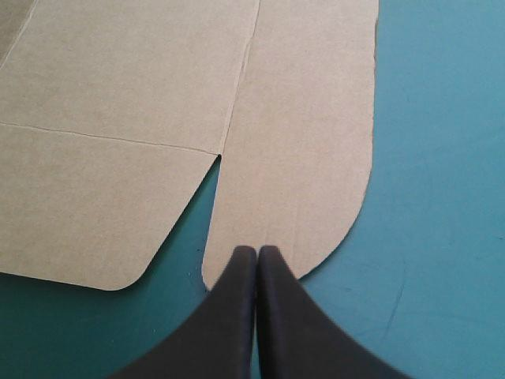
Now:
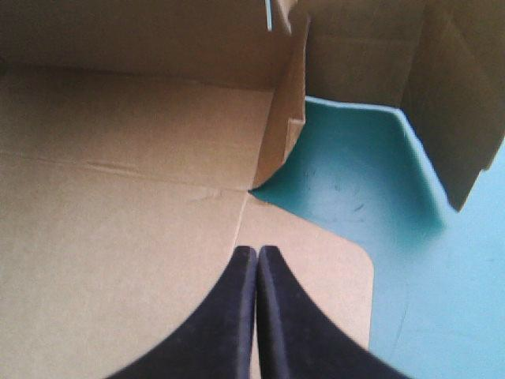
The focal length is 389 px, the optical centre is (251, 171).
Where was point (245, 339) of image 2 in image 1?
on the gripper
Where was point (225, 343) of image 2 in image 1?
on the gripper
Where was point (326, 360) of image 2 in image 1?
on the gripper
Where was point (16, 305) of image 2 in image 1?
out of view
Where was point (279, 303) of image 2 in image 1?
on the gripper
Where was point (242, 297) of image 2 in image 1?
on the gripper
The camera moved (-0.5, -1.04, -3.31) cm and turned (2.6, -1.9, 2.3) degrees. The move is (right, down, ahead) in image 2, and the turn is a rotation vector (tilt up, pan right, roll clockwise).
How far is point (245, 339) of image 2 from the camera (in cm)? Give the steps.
In image 1: it moves with the camera, so can't triangulate
Depth by eye ≈ 7.2 cm
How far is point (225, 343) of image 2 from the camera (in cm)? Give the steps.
In image 1: it moves with the camera, so can't triangulate
Depth by eye ≈ 6.9 cm
